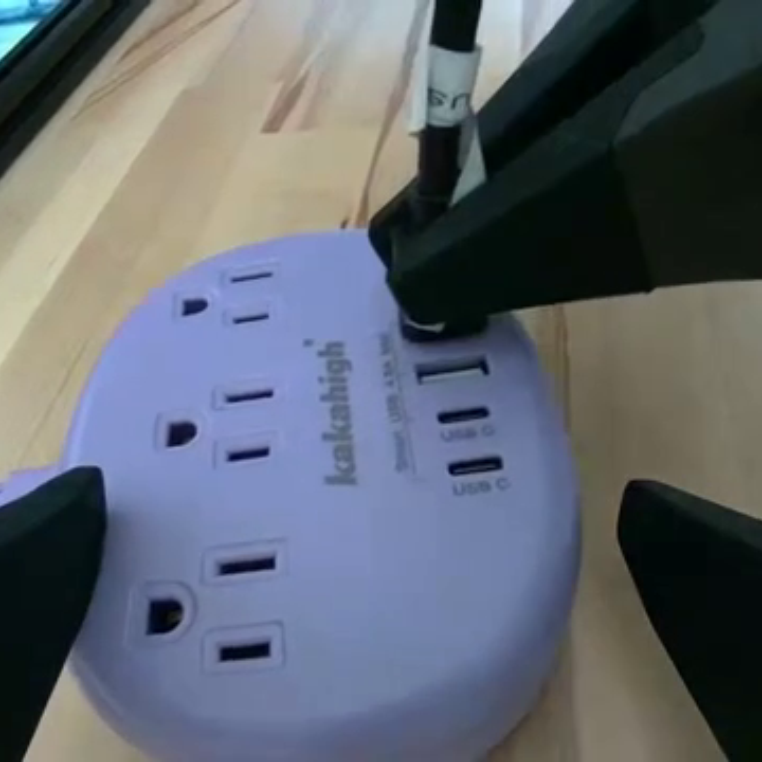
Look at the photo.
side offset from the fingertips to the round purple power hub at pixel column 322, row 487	Left: 0.3 inches.
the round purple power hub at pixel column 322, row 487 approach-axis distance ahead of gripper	0.2 inches.
